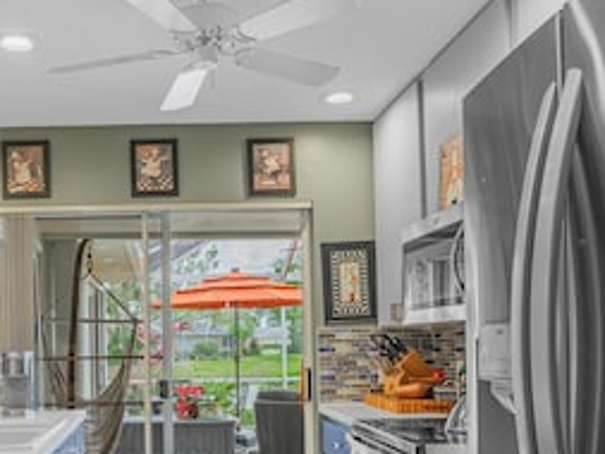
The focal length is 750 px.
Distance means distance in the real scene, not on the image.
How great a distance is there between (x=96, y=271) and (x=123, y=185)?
0.52 m

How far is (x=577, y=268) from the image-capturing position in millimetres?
1088

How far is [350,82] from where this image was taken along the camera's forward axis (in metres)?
3.90

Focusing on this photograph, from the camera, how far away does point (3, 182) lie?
415 cm

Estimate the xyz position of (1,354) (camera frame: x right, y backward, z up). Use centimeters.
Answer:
(-158, -367, -66)

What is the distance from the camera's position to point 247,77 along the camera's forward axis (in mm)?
3700

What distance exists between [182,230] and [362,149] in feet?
3.75

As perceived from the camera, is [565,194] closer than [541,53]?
Yes

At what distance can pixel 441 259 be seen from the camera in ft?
10.7

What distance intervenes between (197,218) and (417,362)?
1.47 metres

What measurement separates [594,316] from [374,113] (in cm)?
346

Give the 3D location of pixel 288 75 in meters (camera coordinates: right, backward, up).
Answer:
(-0.07, -2.96, 0.56)

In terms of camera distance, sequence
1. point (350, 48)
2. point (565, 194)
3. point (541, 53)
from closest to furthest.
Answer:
point (565, 194)
point (541, 53)
point (350, 48)

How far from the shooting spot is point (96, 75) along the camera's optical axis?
11.5ft

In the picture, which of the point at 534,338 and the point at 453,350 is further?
the point at 453,350

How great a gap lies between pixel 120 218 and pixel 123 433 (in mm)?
1252

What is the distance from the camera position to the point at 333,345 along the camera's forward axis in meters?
4.35

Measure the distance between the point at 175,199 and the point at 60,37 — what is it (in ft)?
4.62

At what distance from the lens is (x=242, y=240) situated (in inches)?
174

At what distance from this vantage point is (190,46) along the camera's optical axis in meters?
2.76

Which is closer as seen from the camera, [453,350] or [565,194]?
[565,194]

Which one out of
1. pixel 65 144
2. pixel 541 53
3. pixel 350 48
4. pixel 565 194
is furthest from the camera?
pixel 65 144

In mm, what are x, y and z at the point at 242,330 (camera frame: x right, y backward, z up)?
(-359, -4379, -616)
